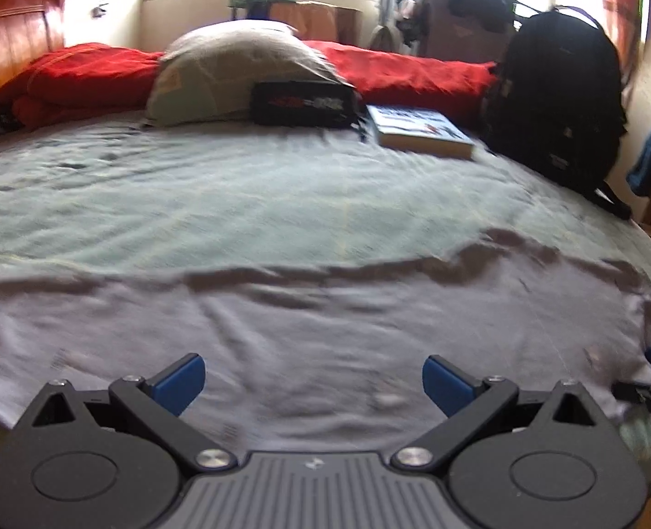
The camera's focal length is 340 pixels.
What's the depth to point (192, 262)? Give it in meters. 0.259
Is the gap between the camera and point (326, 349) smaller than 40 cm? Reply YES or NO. YES
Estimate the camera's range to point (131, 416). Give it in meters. 0.068
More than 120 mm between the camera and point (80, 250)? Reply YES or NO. YES
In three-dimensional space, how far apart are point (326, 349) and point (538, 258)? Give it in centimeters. 25.0
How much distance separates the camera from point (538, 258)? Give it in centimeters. 30.4
